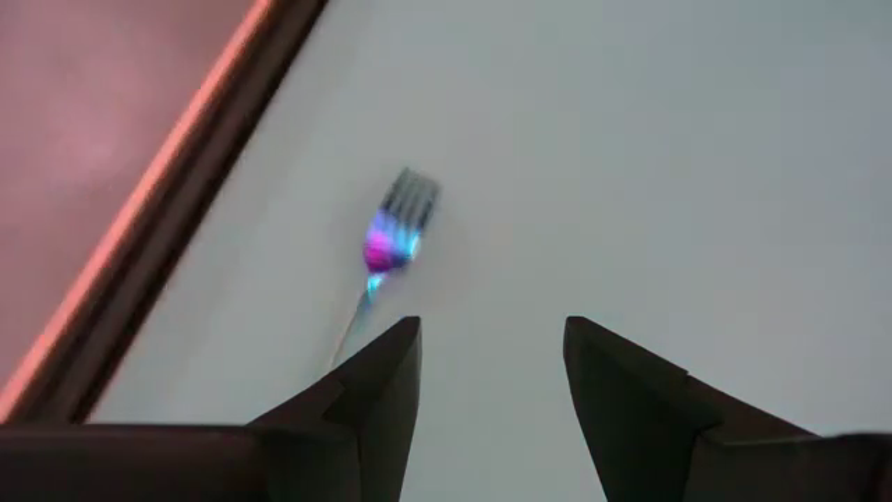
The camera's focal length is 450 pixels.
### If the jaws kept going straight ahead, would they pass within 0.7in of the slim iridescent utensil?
no

